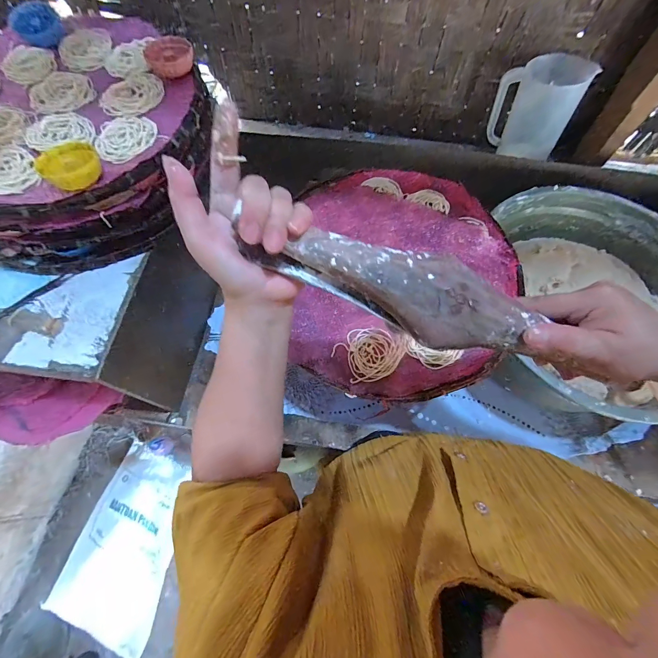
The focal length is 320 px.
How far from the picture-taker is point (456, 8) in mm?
546

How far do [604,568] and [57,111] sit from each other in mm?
708

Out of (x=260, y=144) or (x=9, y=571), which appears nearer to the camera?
(x=260, y=144)

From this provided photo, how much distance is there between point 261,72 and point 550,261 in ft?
2.32

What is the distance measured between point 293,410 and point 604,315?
1.557 feet

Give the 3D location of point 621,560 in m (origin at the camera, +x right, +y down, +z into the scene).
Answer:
(0.189, 0.149, 0.207)

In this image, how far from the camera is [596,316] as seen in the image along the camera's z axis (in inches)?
9.11

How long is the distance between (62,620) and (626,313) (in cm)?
163.6

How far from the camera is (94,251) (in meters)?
0.42

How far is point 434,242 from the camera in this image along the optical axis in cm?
48.2

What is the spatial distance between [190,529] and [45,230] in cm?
37.6

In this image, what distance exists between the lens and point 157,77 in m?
0.43

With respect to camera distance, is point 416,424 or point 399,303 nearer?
point 399,303

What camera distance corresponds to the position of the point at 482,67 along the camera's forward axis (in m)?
0.62

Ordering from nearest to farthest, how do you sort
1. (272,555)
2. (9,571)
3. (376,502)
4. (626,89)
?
(272,555) < (376,502) < (626,89) < (9,571)

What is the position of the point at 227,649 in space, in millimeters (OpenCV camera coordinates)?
(-55, 174, 174)

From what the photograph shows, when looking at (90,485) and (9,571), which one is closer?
(9,571)

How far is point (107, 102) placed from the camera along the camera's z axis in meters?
0.42

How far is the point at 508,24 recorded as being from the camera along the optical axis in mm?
557

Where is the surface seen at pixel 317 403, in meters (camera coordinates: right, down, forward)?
(-0.021, 0.139, 0.602)

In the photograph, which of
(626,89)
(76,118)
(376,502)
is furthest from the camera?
(626,89)

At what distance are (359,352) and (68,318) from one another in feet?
1.22

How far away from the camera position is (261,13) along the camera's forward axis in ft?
1.98
